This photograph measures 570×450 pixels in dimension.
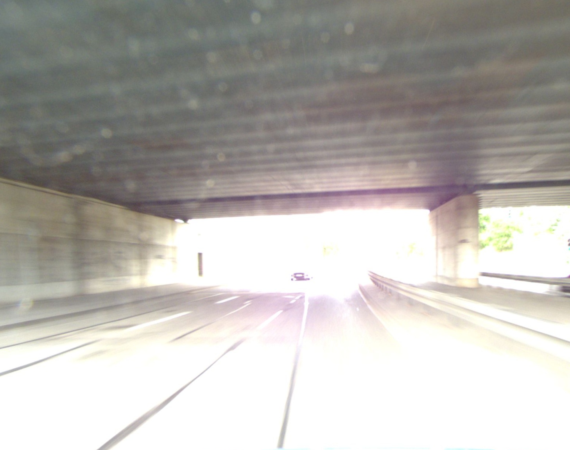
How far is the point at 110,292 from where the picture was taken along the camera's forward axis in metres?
19.9

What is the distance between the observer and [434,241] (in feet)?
72.7

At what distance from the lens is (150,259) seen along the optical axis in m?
24.0

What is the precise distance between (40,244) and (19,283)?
1.86 m

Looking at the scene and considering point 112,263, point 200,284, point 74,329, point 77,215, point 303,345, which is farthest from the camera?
point 200,284

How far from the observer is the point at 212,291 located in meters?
22.1

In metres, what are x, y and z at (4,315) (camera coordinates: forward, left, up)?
(12.17, 9.01, -3.01)

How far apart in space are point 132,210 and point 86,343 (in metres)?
17.2

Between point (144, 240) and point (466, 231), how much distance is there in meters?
19.0

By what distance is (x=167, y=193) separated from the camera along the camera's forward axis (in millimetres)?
19336

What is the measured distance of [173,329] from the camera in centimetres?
960

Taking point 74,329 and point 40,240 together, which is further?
point 40,240

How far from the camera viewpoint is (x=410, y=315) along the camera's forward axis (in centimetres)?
891

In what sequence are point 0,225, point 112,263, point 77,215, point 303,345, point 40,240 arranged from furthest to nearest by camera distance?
point 112,263, point 77,215, point 40,240, point 0,225, point 303,345

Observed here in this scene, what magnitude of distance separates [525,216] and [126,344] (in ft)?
260

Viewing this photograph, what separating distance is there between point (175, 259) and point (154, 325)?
57.6 feet

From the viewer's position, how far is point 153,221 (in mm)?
24632

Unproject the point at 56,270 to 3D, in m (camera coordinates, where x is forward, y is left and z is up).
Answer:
(16.55, 9.95, -2.10)

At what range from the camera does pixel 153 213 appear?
90.6ft

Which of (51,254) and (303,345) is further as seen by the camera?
(51,254)

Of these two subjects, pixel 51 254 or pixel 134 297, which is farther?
pixel 134 297

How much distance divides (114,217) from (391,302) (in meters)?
16.2

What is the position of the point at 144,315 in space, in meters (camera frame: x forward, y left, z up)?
(11.76, 4.51, -2.99)
